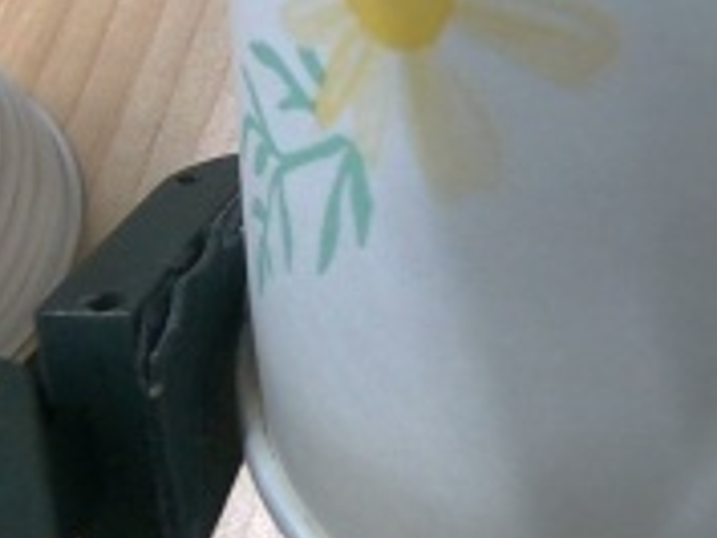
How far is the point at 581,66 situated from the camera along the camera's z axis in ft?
0.125

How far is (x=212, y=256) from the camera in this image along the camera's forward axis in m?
0.071

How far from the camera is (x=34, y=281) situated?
0.168 m

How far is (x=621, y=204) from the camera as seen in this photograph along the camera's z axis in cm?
4.1

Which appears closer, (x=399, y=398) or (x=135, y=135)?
(x=399, y=398)

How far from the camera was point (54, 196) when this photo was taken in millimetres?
170

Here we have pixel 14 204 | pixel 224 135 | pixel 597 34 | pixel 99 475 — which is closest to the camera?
pixel 597 34

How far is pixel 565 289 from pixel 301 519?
0.032 m

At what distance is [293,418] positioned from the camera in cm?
6.4

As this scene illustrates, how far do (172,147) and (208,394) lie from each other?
119mm

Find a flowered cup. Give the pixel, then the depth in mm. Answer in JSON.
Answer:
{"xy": [601, 204], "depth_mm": 41}

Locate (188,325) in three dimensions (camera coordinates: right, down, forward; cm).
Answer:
(-1.2, 0.4, 6.6)

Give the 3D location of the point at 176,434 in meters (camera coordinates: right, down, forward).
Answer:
(-0.012, 0.011, 0.064)

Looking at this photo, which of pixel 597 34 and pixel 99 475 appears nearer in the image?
pixel 597 34

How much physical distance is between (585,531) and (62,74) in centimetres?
16.8

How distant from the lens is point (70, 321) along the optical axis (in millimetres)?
61

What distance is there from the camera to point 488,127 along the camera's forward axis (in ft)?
0.136
